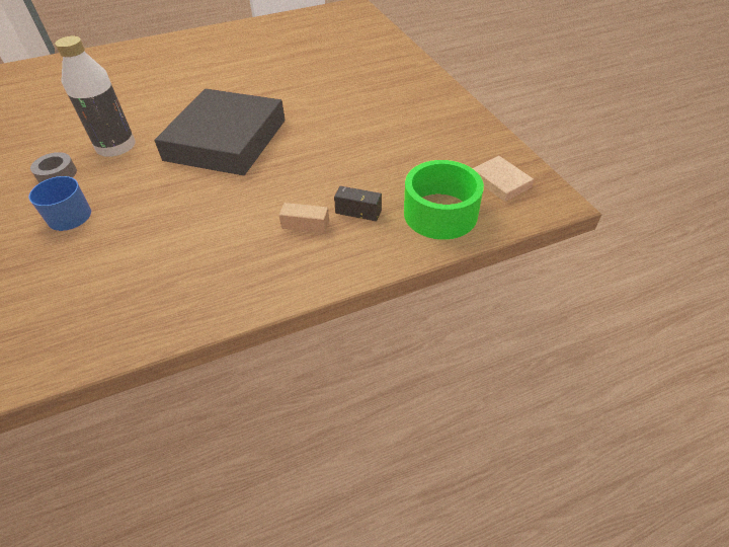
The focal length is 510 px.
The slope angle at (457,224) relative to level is 90°.
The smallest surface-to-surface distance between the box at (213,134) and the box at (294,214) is 11 cm.
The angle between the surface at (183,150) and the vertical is 1°.
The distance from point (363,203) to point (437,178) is 10 cm.
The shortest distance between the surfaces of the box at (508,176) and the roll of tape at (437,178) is 3 cm.
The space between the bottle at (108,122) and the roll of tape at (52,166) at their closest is 4 cm.
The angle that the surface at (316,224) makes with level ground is 89°.
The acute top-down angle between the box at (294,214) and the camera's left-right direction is 10°.
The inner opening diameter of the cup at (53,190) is 5 cm.
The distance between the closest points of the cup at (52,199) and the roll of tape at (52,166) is 5 cm.
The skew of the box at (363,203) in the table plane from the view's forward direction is 71°.
